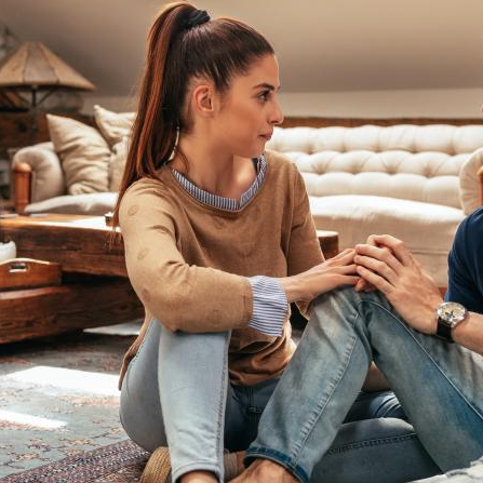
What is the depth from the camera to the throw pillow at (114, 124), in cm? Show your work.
Edge pixels: (112, 110), (112, 149)
True size parallel to the image plane ≈ 22.7 cm
Size in pixels = 149 − 110 = 39 px
Focal length ≈ 1010 px
Distance = focal length × true size ÷ size in pixels = 1010 × 22.7 ÷ 39 = 587.9 cm
